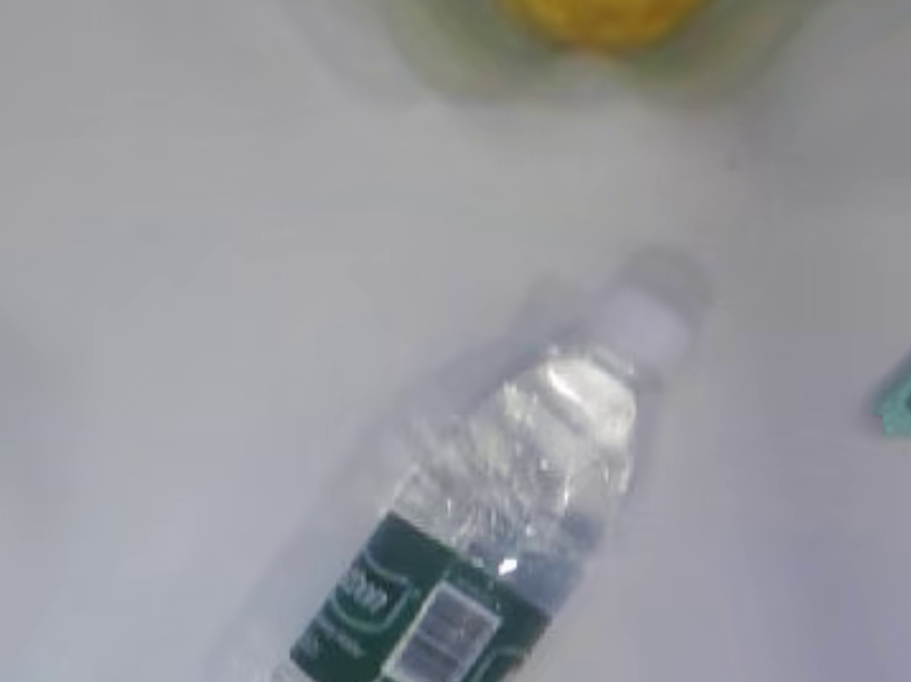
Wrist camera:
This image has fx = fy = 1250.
the white cap seen at (639, 327) est. width - 3 cm
distance from camera to the bottle - 35 cm
the bottle seen at (487, 538) / the white cap seen at (639, 327) distance - 8 cm
